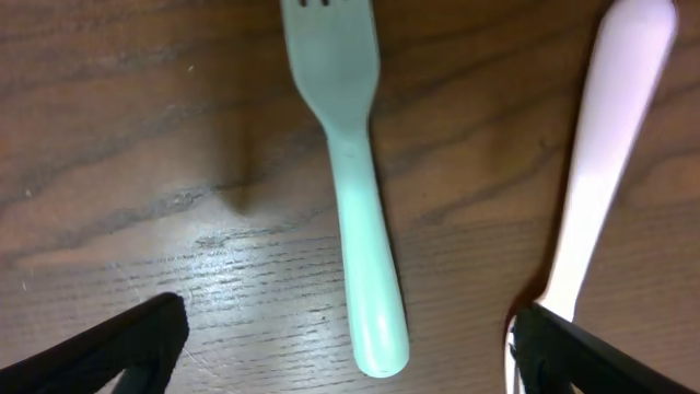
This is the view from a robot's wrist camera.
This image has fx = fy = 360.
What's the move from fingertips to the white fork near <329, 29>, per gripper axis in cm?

Left by 0.5 cm; up by 7.2 cm; forward by 3.9 cm.

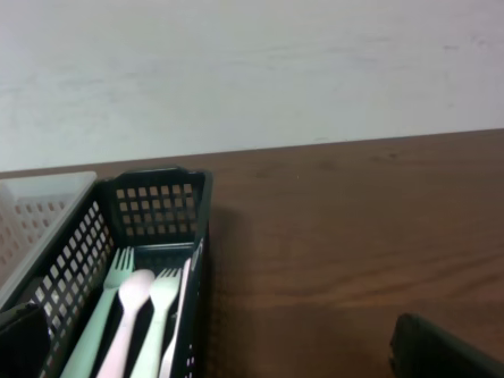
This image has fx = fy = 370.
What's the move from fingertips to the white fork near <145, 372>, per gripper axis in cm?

Left by 5.1 cm; down by 14.6 cm; forward by 11.4 cm.

